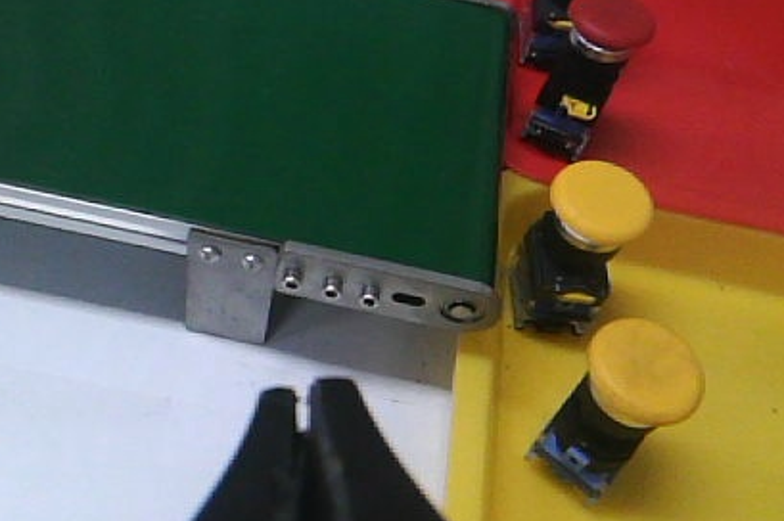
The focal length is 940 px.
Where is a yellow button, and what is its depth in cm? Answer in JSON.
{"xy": [645, 374], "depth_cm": 30.4}
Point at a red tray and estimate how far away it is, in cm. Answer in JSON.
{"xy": [769, 106], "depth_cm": 49.5}
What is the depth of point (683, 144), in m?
0.471
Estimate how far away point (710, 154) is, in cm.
46.8
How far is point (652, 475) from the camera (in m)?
0.362
